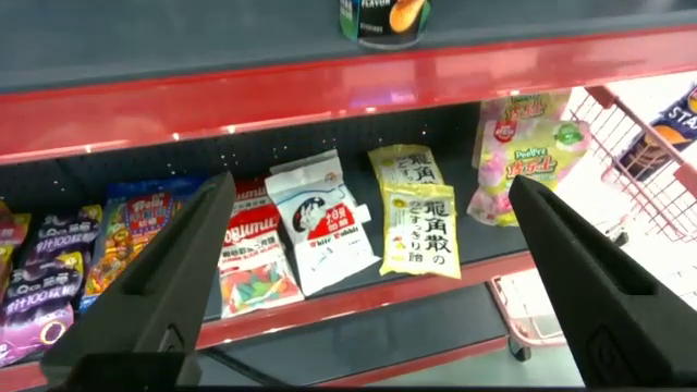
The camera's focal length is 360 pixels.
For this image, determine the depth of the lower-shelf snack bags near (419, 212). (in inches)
25.2 in

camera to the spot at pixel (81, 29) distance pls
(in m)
0.256 m

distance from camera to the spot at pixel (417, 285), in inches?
23.3 in

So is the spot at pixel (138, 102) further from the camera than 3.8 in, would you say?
Yep

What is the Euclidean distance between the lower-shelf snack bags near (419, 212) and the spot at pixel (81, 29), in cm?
52.3 cm

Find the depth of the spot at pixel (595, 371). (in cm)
8.5 cm

